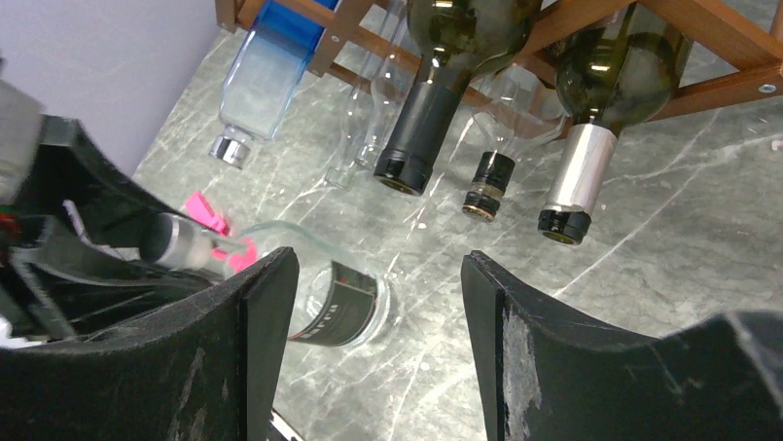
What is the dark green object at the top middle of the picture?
It is a glass wine bottle with a black neck, pointing downward in the picture.
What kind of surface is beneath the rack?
A grey marble-look surface
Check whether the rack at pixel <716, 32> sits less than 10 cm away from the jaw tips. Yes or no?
no
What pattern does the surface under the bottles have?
It is grey with thin, pale vein-like lines, like marble.
